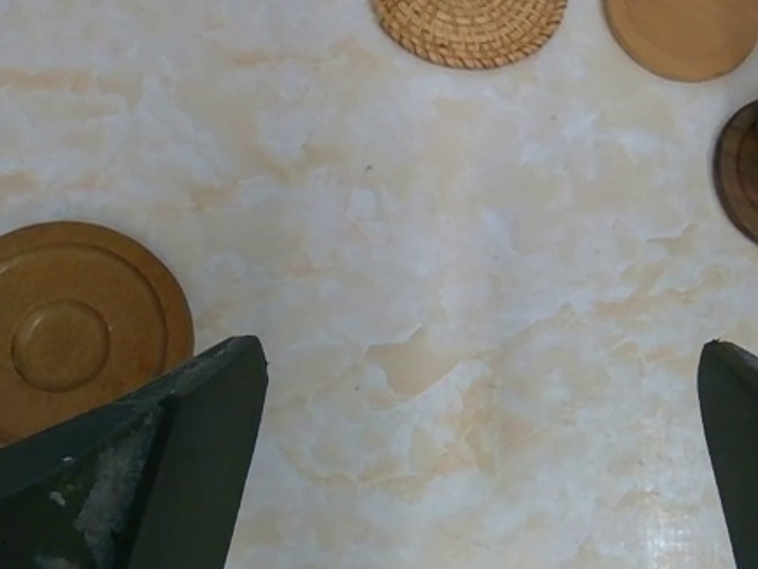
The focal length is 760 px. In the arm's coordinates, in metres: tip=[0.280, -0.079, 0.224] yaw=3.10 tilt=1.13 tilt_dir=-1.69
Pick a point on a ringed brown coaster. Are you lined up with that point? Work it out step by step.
Ringed brown coaster: pixel (51, 336)
Spot straight below the gripper: (407, 419)
Error right in the image ~ -0.156 m
Error up in the image ~ 0.034 m
Image right, in the arm's axes = (cos(yaw), sin(yaw)) = (cos(3.10), sin(3.10)) = (-0.999, 0.042)
Image up, in the arm's axes = (-sin(yaw), cos(yaw)) = (-0.042, -0.999)
Move = error right * image right + error up * image up = -0.156 * (-0.999, 0.042) + 0.034 * (-0.042, -0.999) = (0.154, -0.041) m
Target = tip + move = (0.280, -0.079) + (0.154, -0.041) = (0.434, -0.120) m
Length of the move = sqrt(0.154**2 + (-0.041)**2) = 0.159 m
Lined up (within 0.02 m)? 0.159 >= 0.02, so no
